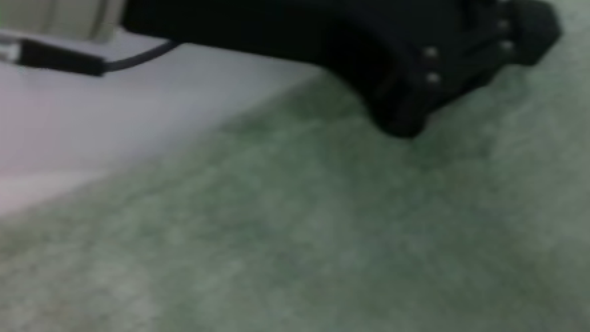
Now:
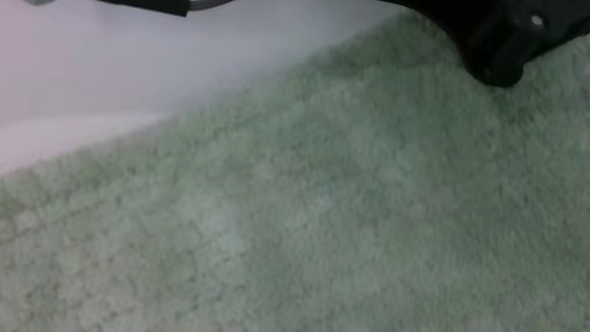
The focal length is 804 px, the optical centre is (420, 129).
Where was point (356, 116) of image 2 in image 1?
[268, 179]
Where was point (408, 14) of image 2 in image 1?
[318, 78]
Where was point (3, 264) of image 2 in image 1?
out of view
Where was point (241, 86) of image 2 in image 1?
[155, 151]
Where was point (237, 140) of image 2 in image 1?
[150, 206]
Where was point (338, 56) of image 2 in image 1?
[251, 121]
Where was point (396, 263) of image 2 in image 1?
[306, 322]
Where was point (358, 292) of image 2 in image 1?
out of view
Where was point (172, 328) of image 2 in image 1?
out of view
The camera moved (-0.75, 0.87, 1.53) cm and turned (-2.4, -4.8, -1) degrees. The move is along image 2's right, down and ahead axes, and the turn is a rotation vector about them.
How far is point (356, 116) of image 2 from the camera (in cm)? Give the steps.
Same point in image 1: (268, 179)
Lens distortion: small
Without the rotation = (268, 179) rotated by (2.4, 4.8, 1) degrees = (336, 143)
Shift in y = 143 - 116 = 27 px
Pixels from centre = 143 - 129 = 14 px
Depth = (focal length * move down - pixels from centre * move ahead) / shift = (804 * 0.87 - 14 * 1.53) / 27 = (699.48 - 21.42) / 27 = 678.06 / 27 = 25.1 cm
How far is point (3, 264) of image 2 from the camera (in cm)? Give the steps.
Same point in image 1: out of view, so can't triangulate
Depth ≈ 23.1 cm
